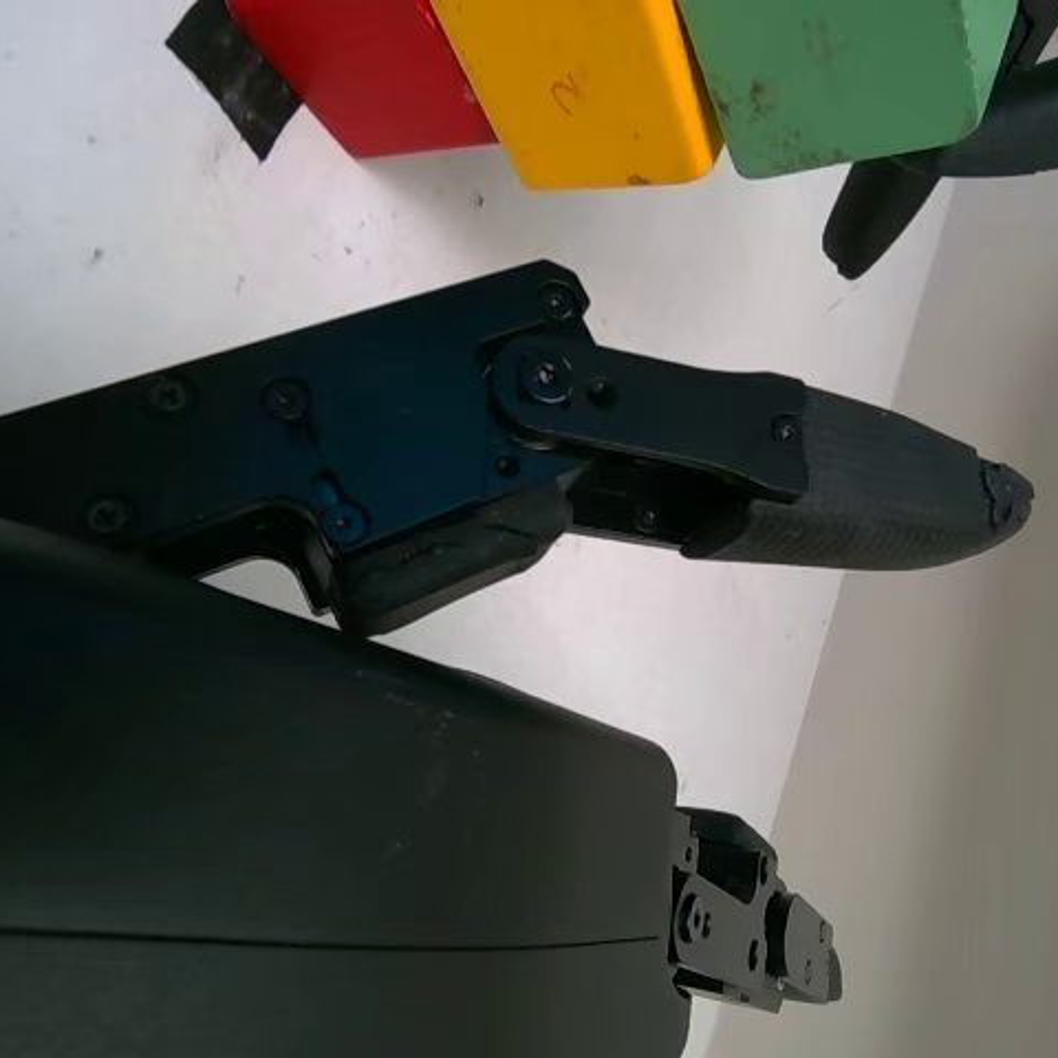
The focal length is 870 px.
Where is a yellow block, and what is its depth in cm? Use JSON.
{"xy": [587, 87], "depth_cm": 16.8}
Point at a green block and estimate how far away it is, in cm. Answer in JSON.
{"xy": [818, 82], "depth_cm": 15.8}
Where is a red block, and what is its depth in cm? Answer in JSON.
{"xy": [373, 65], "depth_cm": 18.3}
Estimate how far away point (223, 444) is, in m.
0.077
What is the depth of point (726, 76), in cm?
16.2
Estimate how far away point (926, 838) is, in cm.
77.7
